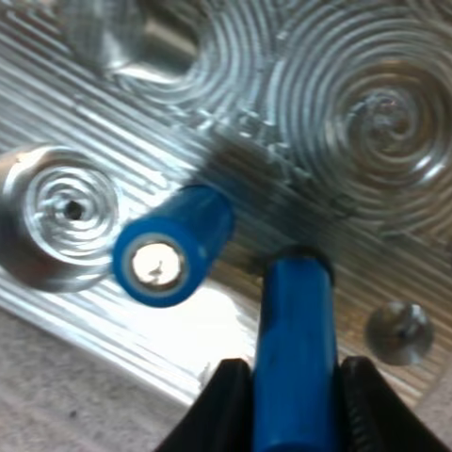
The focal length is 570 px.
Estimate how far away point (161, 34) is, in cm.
11.0
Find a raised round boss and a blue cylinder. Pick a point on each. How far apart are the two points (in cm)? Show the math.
Raised round boss: at (55, 216), depth ≈ 15.7 cm
Blue cylinder: at (296, 338), depth ≈ 11.1 cm
Difference across the image ≈ 6.8 cm
Depth difference = 15.7 − 11.1 = 4.6 cm
Straight-line distance = √(difference across the image² + depth difference²) = √(6.8² + 4.6²) = 8.2 cm
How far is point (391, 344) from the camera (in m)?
0.157
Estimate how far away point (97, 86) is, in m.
0.147
